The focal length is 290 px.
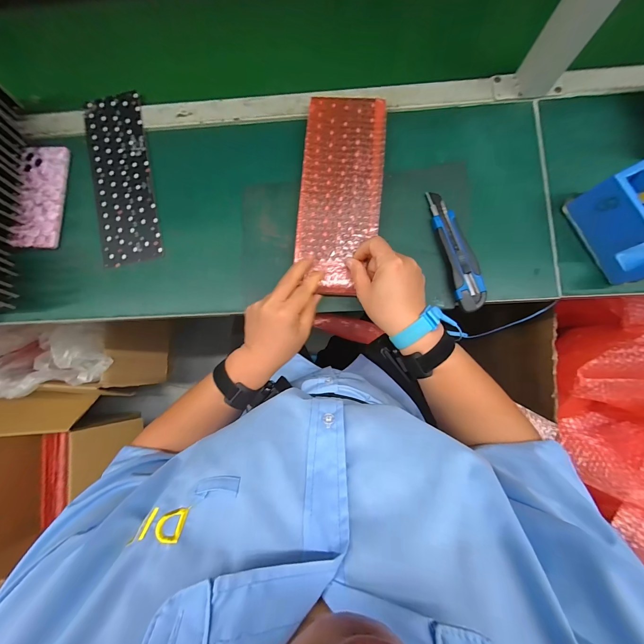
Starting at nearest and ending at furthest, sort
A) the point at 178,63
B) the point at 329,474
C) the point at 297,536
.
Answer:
the point at 297,536 < the point at 329,474 < the point at 178,63

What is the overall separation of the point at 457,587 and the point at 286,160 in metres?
0.505

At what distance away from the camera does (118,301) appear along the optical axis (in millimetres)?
442

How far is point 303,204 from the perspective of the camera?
406 millimetres

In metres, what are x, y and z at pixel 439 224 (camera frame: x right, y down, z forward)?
(0.165, -0.136, 0.405)

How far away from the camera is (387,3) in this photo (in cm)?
67.5

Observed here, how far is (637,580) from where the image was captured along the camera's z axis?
6.64 inches

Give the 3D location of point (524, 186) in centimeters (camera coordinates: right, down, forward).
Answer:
(28.9, -19.3, 41.4)

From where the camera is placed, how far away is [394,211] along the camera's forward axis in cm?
43.3

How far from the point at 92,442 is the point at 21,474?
0.351 meters

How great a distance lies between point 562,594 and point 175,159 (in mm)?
626

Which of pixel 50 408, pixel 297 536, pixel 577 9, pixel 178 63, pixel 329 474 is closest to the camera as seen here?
pixel 297 536

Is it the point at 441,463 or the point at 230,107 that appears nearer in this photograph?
the point at 441,463

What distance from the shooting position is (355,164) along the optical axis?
0.411 metres

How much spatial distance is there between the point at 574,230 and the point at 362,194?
0.966ft

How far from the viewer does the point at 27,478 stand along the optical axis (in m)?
0.973

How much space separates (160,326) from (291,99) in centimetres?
72.2

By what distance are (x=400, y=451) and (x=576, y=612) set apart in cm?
12.9

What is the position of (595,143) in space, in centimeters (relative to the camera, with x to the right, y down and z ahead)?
(42.7, -27.9, 45.4)

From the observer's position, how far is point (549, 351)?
1.826ft

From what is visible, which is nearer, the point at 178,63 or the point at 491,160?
the point at 491,160

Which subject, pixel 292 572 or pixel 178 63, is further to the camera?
pixel 178 63

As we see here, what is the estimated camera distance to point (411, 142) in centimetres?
44.1
